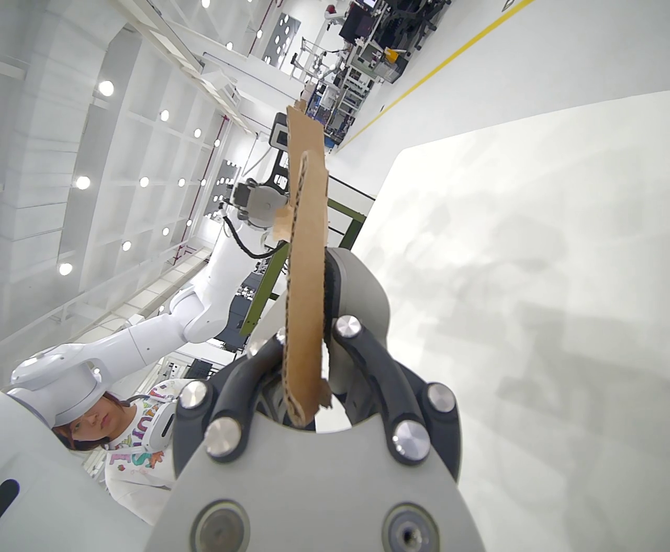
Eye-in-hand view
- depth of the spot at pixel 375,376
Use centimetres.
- Close to 6.9 cm.
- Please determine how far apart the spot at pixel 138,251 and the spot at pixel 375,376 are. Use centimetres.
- Around 636.4 cm, point to point.
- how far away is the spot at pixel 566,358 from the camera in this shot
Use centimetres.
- I'd say 15.9 cm.
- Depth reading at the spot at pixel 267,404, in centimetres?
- Close to 7.2 cm.
